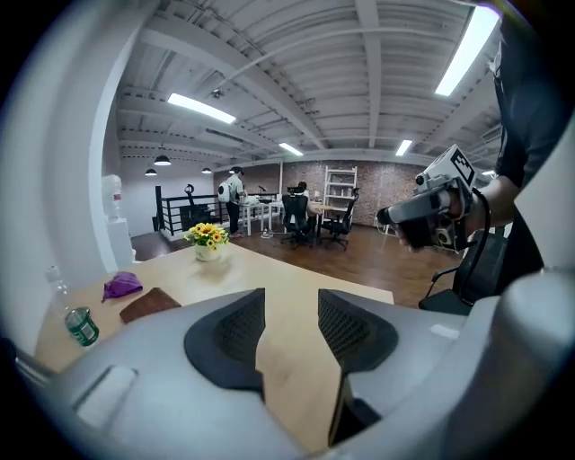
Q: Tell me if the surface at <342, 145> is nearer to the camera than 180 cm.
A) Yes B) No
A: B)
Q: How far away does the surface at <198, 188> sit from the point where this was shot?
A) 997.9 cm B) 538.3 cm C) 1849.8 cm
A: B)
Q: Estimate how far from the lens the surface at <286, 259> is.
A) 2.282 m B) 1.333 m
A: A)
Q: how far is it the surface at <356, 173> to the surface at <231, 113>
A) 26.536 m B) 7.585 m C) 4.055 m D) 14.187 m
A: C)
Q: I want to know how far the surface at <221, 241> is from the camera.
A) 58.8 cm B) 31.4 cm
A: A)
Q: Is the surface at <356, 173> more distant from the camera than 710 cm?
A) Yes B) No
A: B)
